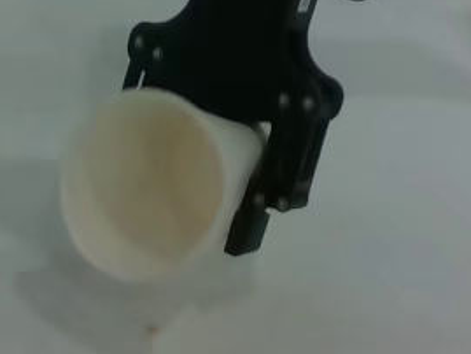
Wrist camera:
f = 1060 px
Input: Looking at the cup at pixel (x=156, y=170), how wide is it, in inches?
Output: Just about 2.7 inches.
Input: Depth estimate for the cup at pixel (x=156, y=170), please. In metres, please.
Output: It's roughly 0.413 metres from the lens.
